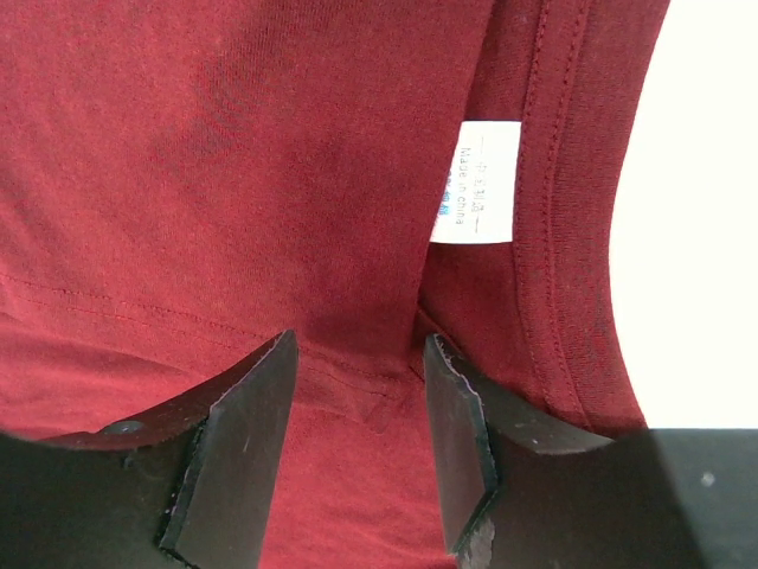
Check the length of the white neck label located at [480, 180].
1.3 inches
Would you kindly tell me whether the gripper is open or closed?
The gripper is open, with a gap between its fingers.
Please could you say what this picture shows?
It shows a two-fingered gripper over a folded dark red garment with a white label, lying on a white surface.
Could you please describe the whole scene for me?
A dark red knitted fabric garment with stitched hems lies folded on a white surface. A white label with printing, including the words "Made in china", sticks out from under a fold. Two dark gripper fingers reach in from the bottom of the view, over the fabric.
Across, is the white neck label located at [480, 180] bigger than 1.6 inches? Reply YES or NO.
NO
